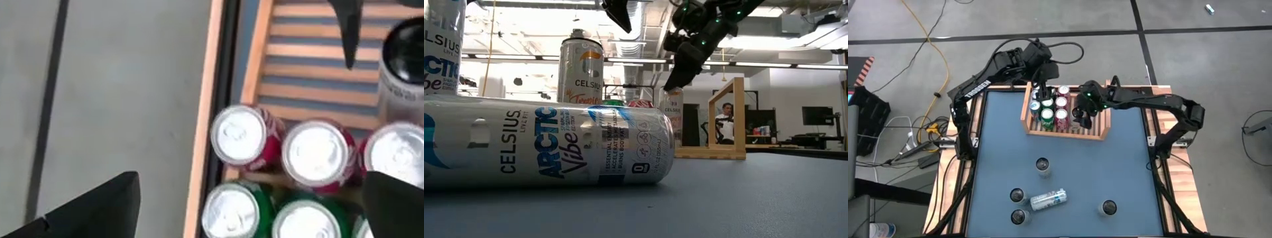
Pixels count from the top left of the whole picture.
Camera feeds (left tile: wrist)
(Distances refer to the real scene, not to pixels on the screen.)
measured distance the spot at 96,13 to the spot at 266,61 ... 1.49 meters
depth at the can rows at 305,199 ... 0.30 meters
distance from camera to the spot at 266,61 ... 0.47 meters
farther one between the spot at 91,30 and the spot at 173,155 ... the spot at 91,30
the spot at 169,197 z distance from camera ... 1.42 meters
range to the spot at 28,194 ... 1.73 meters
the spot at 80,117 depth value ... 1.68 meters
